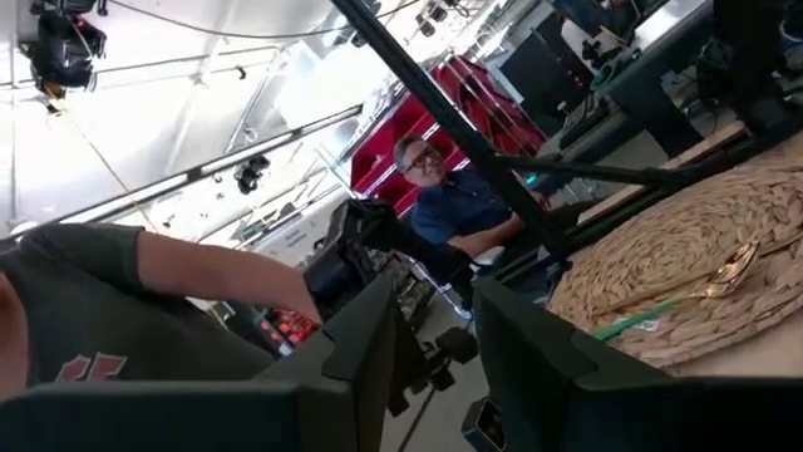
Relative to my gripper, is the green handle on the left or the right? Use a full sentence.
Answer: The side of the gripper that the green handle is on is the right.
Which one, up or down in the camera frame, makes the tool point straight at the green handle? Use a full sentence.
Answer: In my own camera frame, to point at the green handle I have to go down.
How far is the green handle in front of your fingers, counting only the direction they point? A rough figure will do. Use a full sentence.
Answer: Only counting the approach direction, the green handle is forward of the fingertip plane by 0.27 meters.
